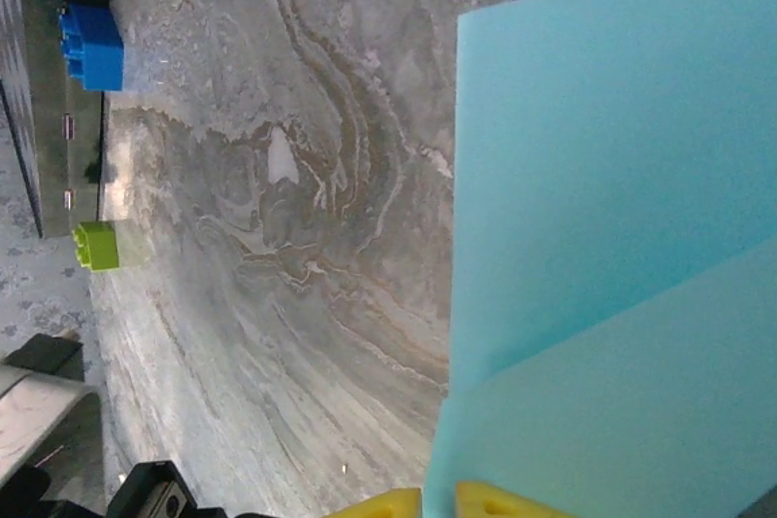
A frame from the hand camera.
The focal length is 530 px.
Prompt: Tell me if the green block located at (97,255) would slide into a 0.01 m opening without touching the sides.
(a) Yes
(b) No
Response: b

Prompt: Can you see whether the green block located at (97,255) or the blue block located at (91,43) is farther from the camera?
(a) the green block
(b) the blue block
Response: a

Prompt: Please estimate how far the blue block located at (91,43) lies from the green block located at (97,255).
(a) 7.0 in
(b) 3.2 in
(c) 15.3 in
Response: a

